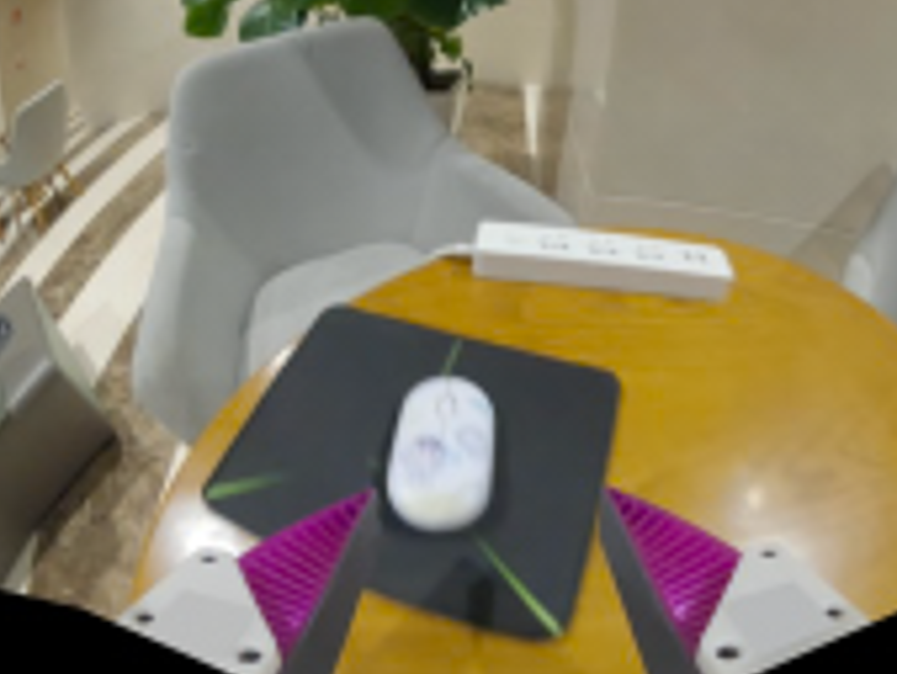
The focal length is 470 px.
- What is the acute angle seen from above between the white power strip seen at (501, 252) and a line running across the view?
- Approx. 9°
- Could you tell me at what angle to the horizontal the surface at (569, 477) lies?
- Approx. 1°
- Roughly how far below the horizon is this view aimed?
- Approx. 49°
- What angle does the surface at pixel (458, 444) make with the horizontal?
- Approx. 6°
